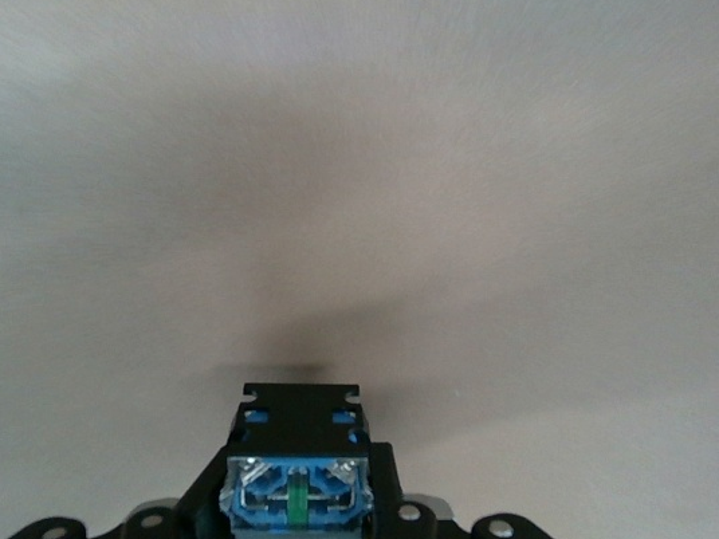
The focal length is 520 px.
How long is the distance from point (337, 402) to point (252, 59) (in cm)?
8.9

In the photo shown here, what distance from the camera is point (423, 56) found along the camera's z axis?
0.125m

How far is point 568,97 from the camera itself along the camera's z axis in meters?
0.132

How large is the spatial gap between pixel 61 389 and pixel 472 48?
0.153 meters

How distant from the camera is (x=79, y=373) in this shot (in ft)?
0.507

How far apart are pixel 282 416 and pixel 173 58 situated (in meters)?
0.091

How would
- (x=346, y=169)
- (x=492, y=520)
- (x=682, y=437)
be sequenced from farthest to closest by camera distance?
(x=682, y=437)
(x=346, y=169)
(x=492, y=520)

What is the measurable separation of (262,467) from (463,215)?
0.083m

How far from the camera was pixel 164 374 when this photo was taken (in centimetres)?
15.7

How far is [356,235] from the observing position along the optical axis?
0.143 metres

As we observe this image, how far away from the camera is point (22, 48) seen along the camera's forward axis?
0.116m

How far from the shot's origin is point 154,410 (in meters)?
0.163

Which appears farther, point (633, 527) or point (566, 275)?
point (633, 527)

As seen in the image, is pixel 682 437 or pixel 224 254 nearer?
pixel 224 254

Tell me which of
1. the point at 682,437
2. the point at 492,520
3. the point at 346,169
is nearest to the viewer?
the point at 492,520

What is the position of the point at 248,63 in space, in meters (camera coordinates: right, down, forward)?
(-0.026, -0.049, 0.122)

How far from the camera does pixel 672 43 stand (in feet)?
0.421

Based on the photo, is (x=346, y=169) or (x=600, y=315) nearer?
(x=346, y=169)

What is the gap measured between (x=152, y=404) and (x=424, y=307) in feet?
0.298

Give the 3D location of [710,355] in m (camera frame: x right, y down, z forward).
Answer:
(0.113, 0.028, 0.171)

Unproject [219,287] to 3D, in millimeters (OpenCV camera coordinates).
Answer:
(-40, 5, 146)

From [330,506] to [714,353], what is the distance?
0.133 metres

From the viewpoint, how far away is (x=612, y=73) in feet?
0.426
